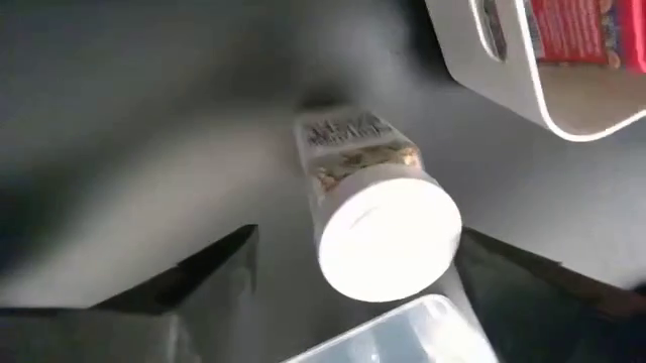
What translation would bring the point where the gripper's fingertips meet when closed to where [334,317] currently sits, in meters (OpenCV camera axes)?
(-0.004, 0.085, 0.142)

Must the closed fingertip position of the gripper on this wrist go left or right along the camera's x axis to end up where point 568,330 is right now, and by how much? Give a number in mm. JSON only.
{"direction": "right", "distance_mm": 35}

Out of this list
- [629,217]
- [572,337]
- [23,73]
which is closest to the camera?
[572,337]

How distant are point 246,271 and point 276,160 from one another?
0.111 meters

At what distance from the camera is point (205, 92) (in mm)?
175

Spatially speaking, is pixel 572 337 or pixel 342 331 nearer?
pixel 572 337

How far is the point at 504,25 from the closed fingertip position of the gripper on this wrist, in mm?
91

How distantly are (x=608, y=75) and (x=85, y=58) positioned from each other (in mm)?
246

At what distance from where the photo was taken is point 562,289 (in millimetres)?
63

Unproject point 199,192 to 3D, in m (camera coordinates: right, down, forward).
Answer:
(-0.076, 0.005, 0.195)

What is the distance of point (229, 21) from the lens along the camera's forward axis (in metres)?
0.165

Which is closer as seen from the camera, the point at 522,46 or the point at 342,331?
the point at 522,46

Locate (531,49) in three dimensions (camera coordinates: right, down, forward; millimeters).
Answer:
(69, -45, 110)

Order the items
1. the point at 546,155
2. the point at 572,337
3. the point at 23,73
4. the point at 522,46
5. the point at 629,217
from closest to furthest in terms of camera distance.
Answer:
1. the point at 572,337
2. the point at 522,46
3. the point at 23,73
4. the point at 546,155
5. the point at 629,217

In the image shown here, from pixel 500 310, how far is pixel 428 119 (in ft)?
0.470

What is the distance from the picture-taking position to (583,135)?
12.6 centimetres

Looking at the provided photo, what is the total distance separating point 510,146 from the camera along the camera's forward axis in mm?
222

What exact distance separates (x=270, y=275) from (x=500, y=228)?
175 millimetres

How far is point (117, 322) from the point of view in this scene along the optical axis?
0.044 metres

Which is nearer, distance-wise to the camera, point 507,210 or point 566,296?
point 566,296

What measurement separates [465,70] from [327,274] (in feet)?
0.426

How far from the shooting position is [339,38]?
17.7cm

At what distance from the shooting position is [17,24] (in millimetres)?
150

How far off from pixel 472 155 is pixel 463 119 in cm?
2.7

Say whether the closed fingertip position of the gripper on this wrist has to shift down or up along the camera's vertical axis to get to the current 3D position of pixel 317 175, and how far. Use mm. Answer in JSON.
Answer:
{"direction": "up", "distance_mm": 21}

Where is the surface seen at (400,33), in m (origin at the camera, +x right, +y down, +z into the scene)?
(0.041, -0.083, 0.181)

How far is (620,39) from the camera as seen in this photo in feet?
0.381
